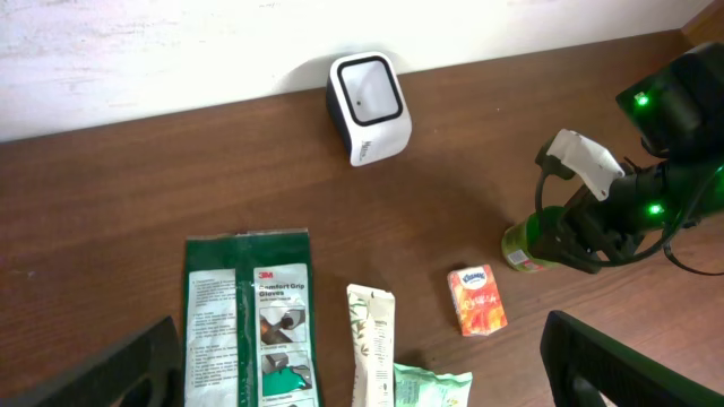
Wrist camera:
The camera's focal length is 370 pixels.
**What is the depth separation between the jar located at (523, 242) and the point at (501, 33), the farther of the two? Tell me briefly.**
Something like 0.146m.

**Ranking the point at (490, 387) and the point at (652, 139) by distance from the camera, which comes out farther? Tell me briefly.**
The more distant is the point at (490, 387).

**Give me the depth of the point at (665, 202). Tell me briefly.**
I'd say 0.309m.

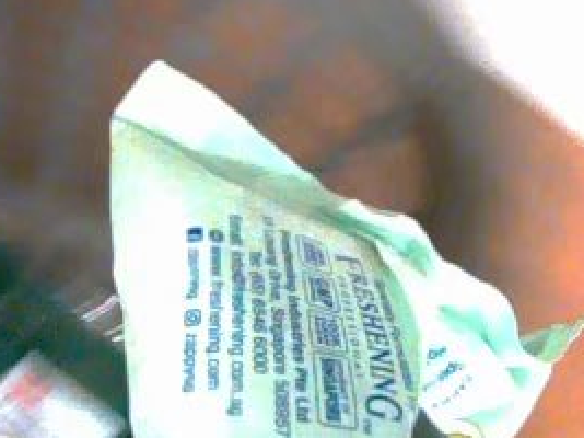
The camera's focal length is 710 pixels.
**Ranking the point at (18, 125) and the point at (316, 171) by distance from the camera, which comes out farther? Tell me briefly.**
The more distant is the point at (316, 171).

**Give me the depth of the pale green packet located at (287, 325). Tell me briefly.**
I'd say 0.081m.

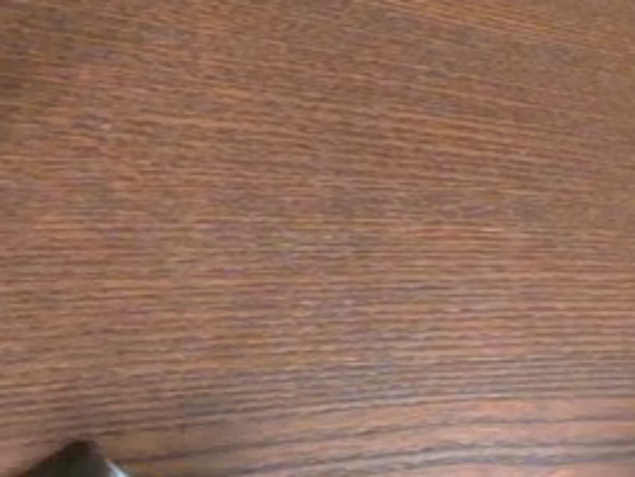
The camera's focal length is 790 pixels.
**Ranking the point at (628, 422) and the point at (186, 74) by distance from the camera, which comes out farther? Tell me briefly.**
The more distant is the point at (628, 422).

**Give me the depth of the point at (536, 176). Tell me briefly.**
I'd say 0.216m.

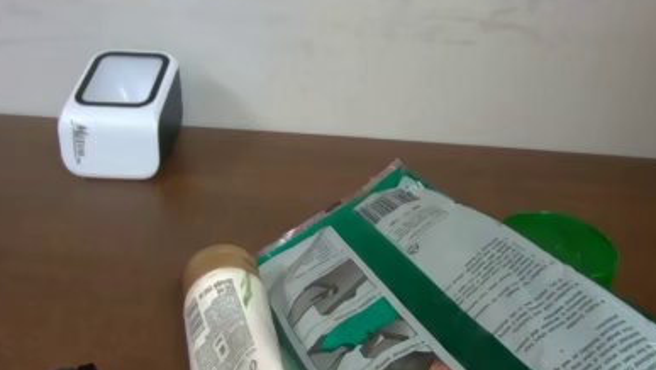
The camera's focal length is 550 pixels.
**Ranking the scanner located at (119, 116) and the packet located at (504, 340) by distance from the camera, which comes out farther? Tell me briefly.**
The more distant is the scanner.

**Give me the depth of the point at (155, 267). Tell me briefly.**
I'd say 0.408m.

